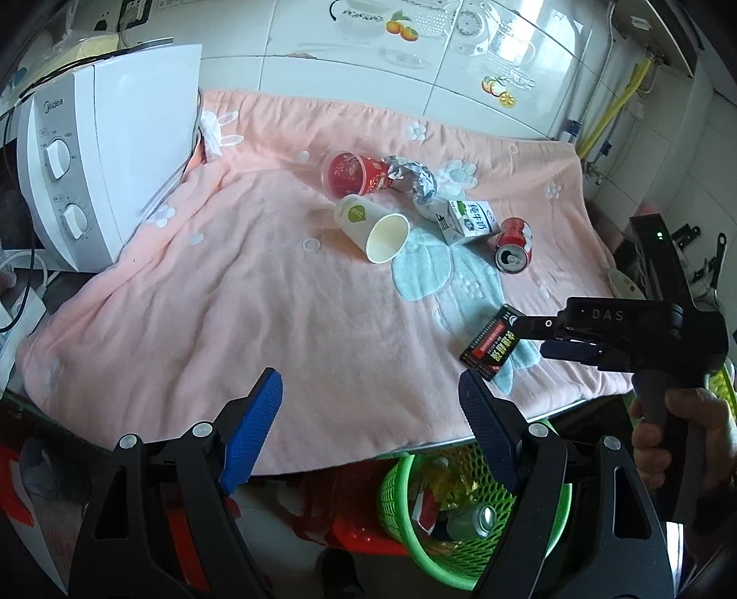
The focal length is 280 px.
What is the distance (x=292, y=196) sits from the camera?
420mm

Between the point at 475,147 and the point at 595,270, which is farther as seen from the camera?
the point at 595,270

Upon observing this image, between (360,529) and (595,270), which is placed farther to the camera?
(595,270)

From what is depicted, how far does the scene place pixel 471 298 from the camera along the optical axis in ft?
1.202

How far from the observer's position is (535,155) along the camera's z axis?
521 mm

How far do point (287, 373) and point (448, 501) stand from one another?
1.255 ft

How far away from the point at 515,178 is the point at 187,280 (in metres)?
0.650

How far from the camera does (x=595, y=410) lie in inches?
16.80

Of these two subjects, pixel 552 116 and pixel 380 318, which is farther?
pixel 552 116

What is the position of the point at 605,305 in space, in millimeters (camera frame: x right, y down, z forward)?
(141, 5, 128)

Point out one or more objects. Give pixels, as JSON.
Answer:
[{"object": "green basket", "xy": [410, 544]}]

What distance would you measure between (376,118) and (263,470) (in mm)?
548

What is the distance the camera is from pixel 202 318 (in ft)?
0.781

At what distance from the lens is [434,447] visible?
0.210m

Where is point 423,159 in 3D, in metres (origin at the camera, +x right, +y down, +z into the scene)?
(0.104, -0.275, 0.510)

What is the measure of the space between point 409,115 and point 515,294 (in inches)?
15.25

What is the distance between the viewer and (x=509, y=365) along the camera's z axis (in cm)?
29.5

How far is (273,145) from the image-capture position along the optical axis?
45.0cm
